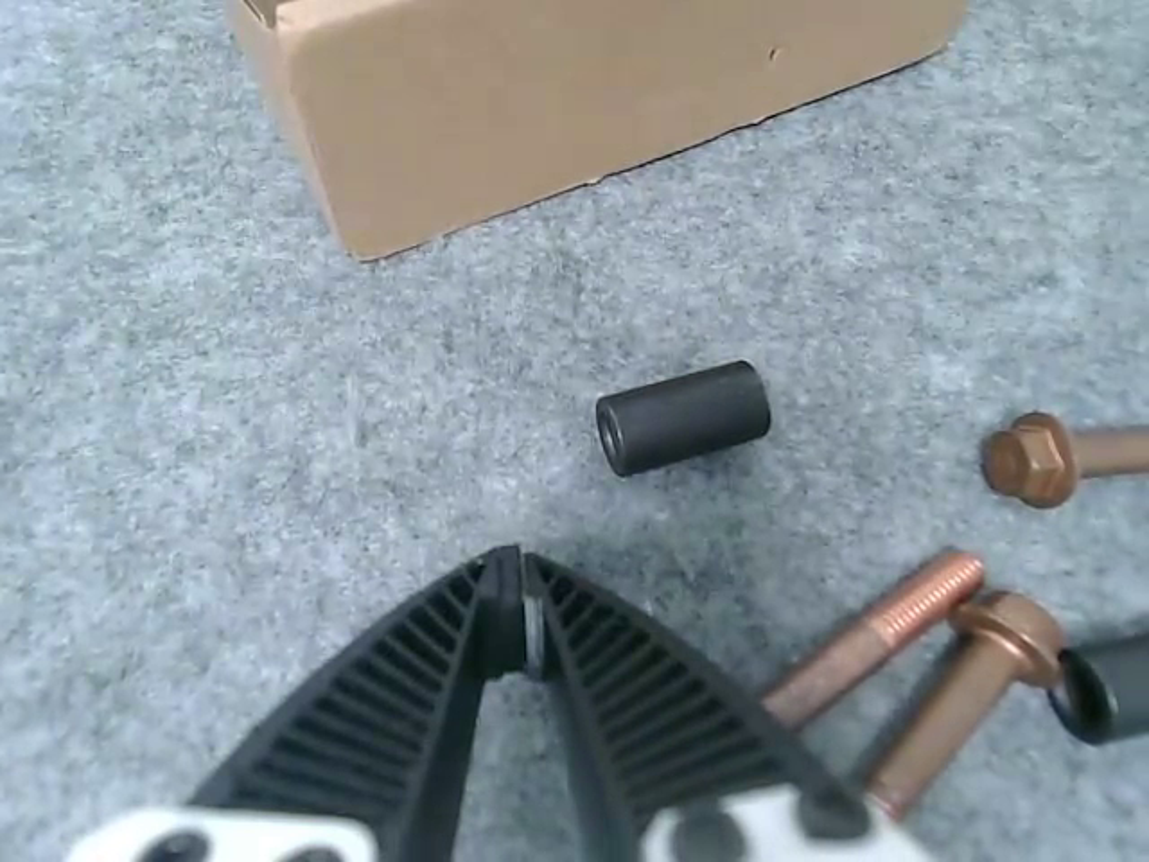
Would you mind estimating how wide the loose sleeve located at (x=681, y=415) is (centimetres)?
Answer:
1.7 centimetres
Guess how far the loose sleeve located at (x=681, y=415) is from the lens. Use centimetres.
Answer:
16.9 centimetres
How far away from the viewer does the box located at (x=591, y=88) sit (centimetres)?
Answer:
18.8 centimetres
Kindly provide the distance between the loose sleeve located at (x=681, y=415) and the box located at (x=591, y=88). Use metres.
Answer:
0.080 metres
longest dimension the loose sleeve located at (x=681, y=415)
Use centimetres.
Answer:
3.7 centimetres
